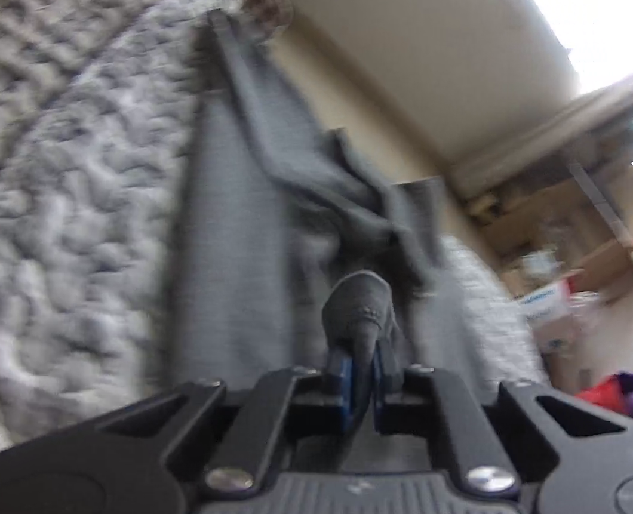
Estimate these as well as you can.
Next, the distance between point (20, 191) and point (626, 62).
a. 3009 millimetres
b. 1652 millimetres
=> a. 3009 millimetres
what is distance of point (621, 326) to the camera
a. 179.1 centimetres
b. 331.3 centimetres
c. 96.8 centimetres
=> a. 179.1 centimetres
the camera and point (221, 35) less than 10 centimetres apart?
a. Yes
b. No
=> b. No
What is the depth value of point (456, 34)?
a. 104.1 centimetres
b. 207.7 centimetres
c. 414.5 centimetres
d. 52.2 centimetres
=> b. 207.7 centimetres
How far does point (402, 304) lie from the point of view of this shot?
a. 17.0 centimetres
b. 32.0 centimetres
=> b. 32.0 centimetres
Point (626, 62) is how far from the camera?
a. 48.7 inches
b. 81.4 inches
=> b. 81.4 inches
